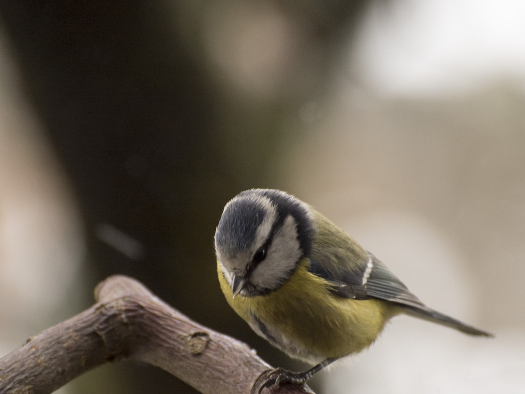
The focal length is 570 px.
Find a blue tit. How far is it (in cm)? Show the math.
Location: (306, 281)
Edge pixels: (218, 226), (489, 335)
Size in the image = √((489 - 218)² + (335 - 226)²) = 292 px
Real size ≈ 9.8 cm
Distance = focal length × real size / size in the image = 570 × 9.8 / 292 = 19.1 cm
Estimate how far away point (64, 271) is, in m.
0.275
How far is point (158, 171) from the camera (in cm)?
26.1
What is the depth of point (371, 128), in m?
0.264
